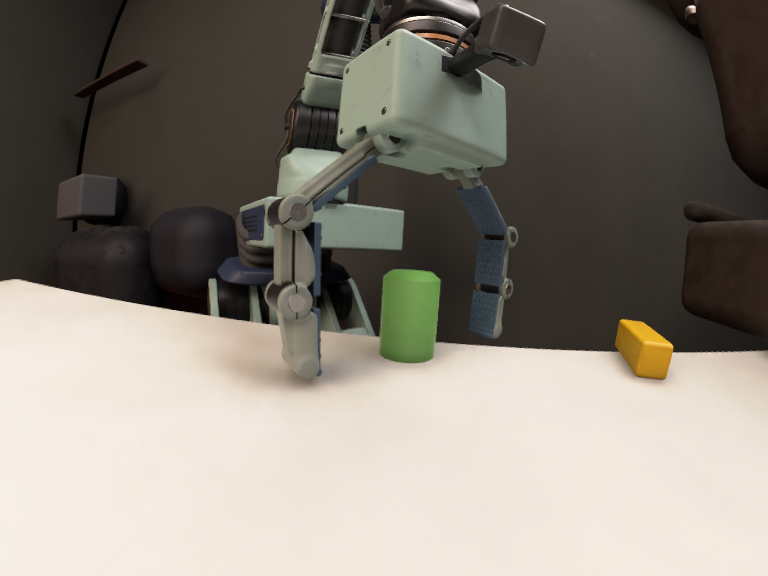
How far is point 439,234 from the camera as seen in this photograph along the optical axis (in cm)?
100.0

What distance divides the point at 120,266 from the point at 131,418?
1.015 metres

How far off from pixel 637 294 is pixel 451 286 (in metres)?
0.676

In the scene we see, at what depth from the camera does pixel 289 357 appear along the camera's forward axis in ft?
0.514

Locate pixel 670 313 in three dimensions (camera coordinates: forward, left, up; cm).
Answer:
(89.8, -105.3, -9.4)

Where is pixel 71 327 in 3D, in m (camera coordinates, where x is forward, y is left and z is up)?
(0.183, 0.253, -0.032)

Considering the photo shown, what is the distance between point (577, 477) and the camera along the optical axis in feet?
0.282

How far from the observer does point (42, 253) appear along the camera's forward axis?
45.30 inches

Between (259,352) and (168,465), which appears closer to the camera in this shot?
(168,465)

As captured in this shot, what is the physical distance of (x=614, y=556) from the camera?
1.96 inches

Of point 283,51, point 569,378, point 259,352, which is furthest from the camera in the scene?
point 283,51

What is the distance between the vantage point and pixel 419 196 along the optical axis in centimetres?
99.4

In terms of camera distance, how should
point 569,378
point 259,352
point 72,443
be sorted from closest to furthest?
point 72,443, point 569,378, point 259,352

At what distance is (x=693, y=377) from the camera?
15.5 centimetres

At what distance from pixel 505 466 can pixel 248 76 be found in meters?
1.390

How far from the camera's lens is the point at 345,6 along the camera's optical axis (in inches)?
15.45

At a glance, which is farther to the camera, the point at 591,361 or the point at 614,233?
the point at 614,233

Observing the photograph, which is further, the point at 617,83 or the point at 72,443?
the point at 617,83

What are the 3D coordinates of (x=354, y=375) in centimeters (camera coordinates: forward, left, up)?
(17.4, 1.6, -4.7)

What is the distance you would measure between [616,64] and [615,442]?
4.474 feet

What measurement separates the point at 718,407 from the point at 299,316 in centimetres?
23.7

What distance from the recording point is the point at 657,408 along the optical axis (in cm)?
12.4

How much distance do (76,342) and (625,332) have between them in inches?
15.85
